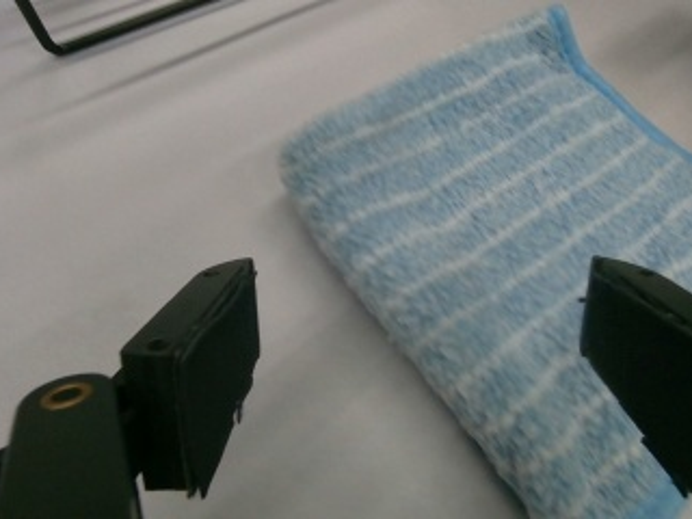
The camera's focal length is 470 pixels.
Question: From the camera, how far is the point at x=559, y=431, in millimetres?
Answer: 132 millimetres

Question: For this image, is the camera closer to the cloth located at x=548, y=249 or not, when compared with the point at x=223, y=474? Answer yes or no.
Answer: no

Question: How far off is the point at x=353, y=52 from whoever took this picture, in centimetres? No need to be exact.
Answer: 21 centimetres

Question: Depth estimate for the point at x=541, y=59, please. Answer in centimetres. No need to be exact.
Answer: 18 centimetres

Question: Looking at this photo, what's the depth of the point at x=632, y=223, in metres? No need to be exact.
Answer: 0.17 metres

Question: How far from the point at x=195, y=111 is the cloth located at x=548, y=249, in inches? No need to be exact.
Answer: 6 inches

